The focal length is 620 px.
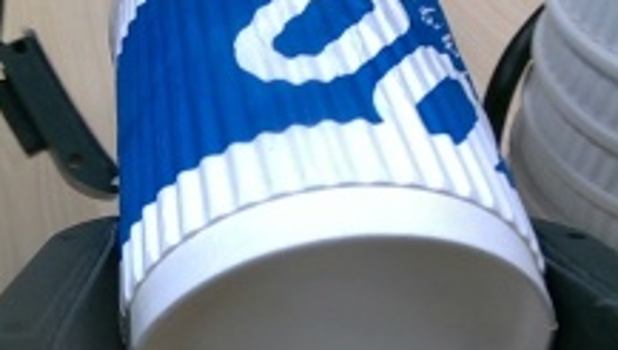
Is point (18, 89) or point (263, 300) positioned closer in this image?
point (263, 300)

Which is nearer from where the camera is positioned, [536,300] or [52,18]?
[536,300]

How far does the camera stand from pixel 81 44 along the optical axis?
0.405 m

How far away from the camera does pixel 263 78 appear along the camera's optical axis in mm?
79

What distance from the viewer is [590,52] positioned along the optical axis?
0.121 meters

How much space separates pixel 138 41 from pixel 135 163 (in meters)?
0.023

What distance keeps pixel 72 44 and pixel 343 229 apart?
0.387m

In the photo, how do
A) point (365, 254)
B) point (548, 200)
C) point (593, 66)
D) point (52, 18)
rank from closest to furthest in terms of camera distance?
point (365, 254) → point (593, 66) → point (548, 200) → point (52, 18)

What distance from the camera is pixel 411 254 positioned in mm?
70

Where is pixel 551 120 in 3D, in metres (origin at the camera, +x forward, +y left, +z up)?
(0.141, -0.053, 0.012)

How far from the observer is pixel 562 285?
85mm

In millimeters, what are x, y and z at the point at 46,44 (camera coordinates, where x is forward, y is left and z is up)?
(409, 176, 88)

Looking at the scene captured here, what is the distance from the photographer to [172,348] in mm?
73

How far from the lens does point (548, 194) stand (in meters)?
0.149

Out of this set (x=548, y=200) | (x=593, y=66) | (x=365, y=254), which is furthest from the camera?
(x=548, y=200)

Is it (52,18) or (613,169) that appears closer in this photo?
(613,169)

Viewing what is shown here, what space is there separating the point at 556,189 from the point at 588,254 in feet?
0.200

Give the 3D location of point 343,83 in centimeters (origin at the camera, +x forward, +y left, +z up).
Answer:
(7.9, -0.4, 1.1)

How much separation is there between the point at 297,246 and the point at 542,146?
98 millimetres

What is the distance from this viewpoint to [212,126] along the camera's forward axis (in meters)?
0.077

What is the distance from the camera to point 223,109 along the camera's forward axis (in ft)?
0.256

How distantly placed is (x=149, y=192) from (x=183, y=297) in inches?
0.66
